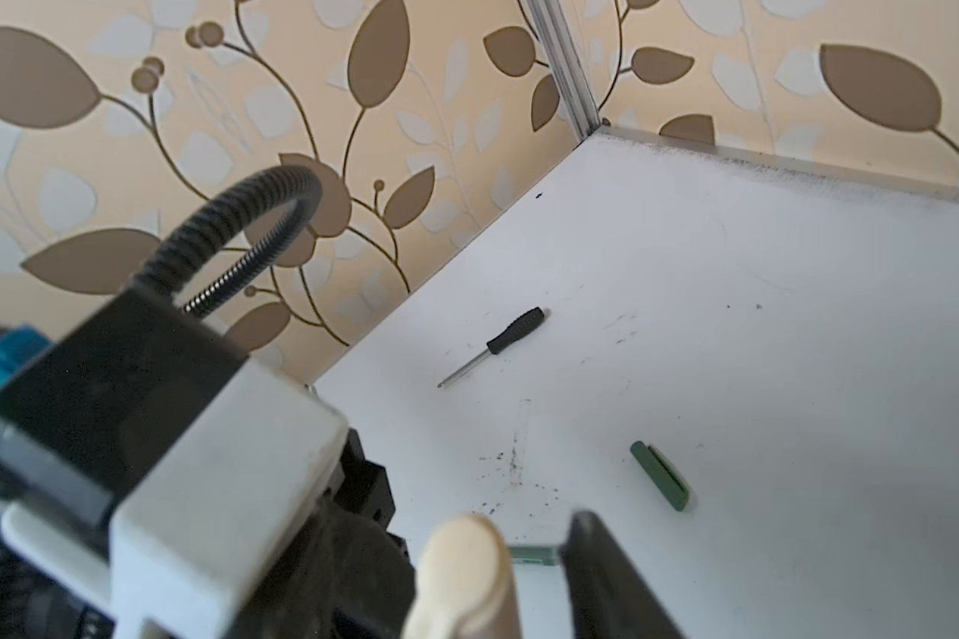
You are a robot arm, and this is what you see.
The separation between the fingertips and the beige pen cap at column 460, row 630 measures 3.0 cm.
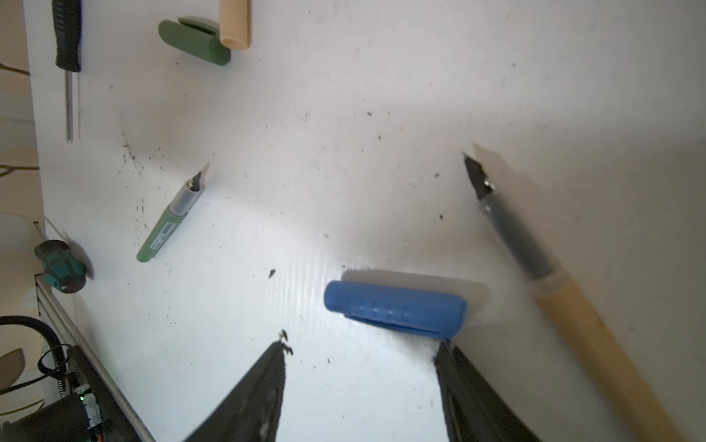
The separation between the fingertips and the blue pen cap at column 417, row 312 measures 2.8 cm.
